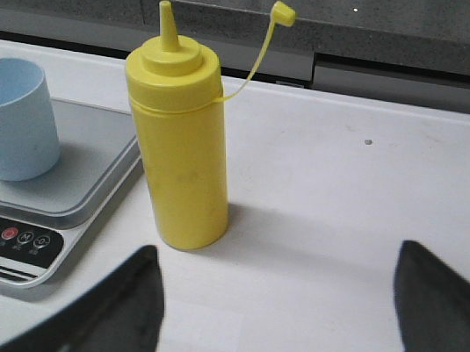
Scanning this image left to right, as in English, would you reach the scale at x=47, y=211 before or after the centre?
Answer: before
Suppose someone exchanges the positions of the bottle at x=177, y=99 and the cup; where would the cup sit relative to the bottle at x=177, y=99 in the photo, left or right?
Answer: right
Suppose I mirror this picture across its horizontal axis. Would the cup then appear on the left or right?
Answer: left
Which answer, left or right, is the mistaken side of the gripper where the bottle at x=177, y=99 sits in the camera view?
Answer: right
